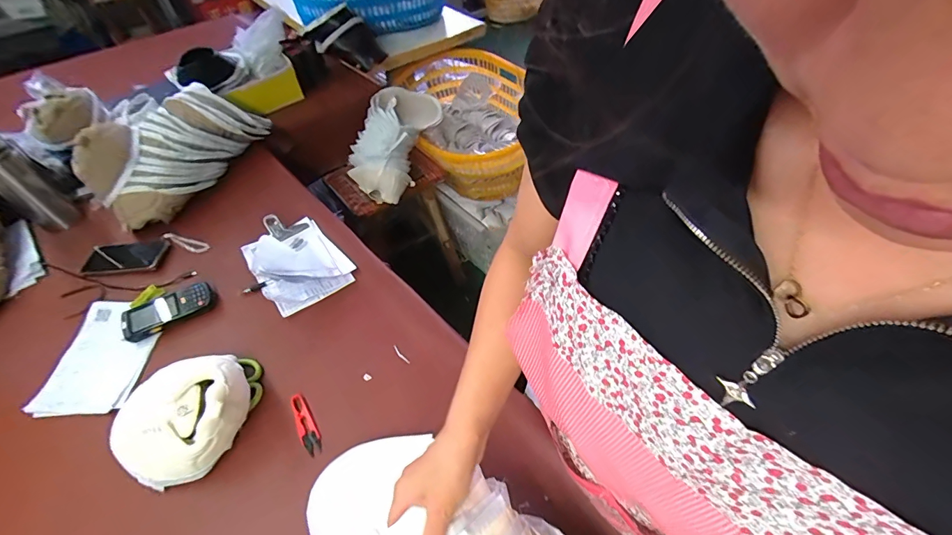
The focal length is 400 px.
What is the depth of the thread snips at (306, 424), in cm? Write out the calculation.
Edges: (293, 395), (316, 452)
True size ≈ 9.7 cm
Apparent size = √((316 - 293)² + (452 - 395)²) = 61 px
Depth = focal length × true size / apparent size = 400 × 9.7 / 61 = 63.6 cm
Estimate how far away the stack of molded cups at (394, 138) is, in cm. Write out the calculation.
Edges: (422, 92), (375, 201)
True size ≈ 37.1 cm
Apparent size = √((422 - 375)² + (201 - 92)²) = 119 px
Depth = focal length × true size / apparent size = 400 × 37.1 / 119 = 124.7 cm
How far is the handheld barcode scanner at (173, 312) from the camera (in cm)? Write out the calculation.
Edges: (121, 331), (214, 290)
True size ≈ 19.2 cm
Apparent size = √((214 - 121)² + (331 - 290)²) = 102 px
Depth = focal length × true size / apparent size = 400 × 19.2 / 102 = 75.3 cm
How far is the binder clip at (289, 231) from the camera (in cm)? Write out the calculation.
Edges: (264, 217), (306, 228)
True size ≈ 9.7 cm
Apparent size = √((306 - 264)² + (228 - 217)²) = 43 px
Depth = focal length × true size / apparent size = 400 × 9.7 / 43 = 90.2 cm
